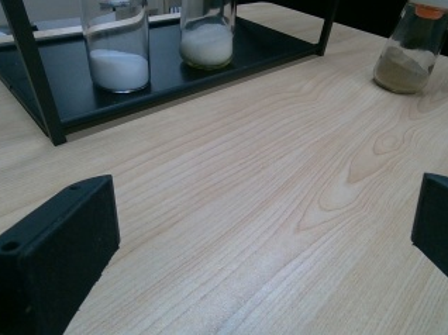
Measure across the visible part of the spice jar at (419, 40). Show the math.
Actual size: about 5.8 cm
Edges: (394, 29), (440, 50)
Size in pixels = sqrt((440 - 394)^2 + (50 - 29)^2) = 51 px
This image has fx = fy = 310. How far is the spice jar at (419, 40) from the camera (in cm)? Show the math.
Distance = focal length * actual size / size in pixels = 310 * 5.8 / 51 = 35.3 cm
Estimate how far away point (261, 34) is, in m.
0.502
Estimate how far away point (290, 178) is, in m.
0.242
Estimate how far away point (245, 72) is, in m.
0.377
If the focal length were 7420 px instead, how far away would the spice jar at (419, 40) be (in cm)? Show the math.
Distance = focal length * actual size / size in pixels = 7420 * 5.8 / 51 = 843.8 cm
